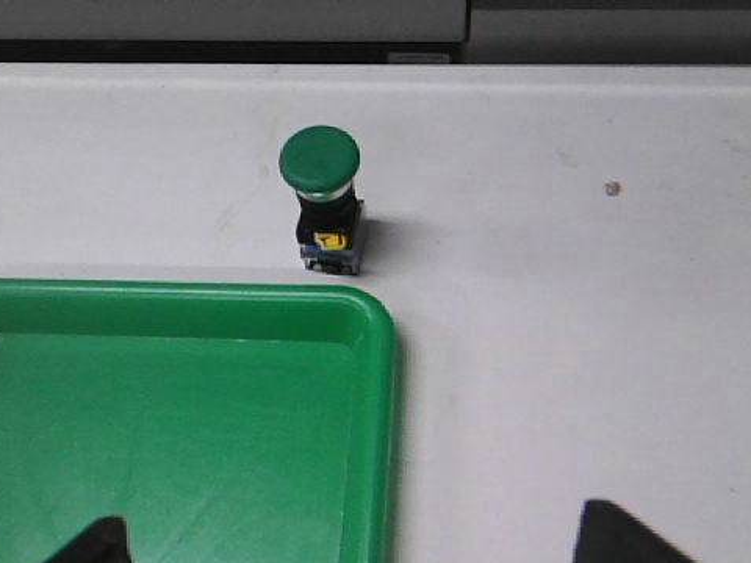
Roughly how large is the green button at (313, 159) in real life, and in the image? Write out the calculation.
Actual span ~ 3.6 cm
Edge pixels: (280, 159), (359, 159)
Span in the image = 359 - 280 = 79 px
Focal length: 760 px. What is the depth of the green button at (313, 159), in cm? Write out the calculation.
Depth = focal length * actual span / span in the image = 760 * 3.6 / 79 = 34.6 cm
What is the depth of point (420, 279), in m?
0.41
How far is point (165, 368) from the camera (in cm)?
40.2
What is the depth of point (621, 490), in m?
0.35
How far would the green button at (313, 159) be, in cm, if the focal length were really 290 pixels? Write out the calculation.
Depth = focal length * actual span / span in the image = 290 * 3.6 / 79 = 13.2 cm
